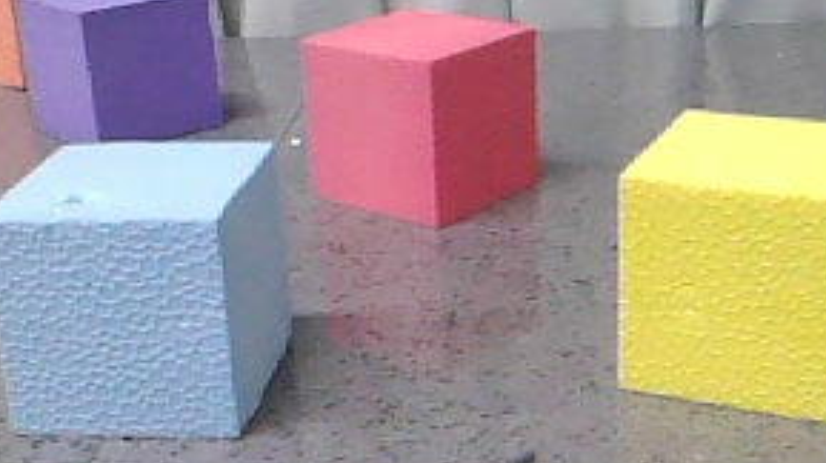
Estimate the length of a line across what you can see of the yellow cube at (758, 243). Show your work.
Actual size ≈ 7.9 cm
Endpoints: (744, 405), (769, 118)
Size in the image = √((769 - 744)² + (405 - 118)²) = 288 px
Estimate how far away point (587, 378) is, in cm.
37.8
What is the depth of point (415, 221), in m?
0.49
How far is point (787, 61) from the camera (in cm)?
68.4
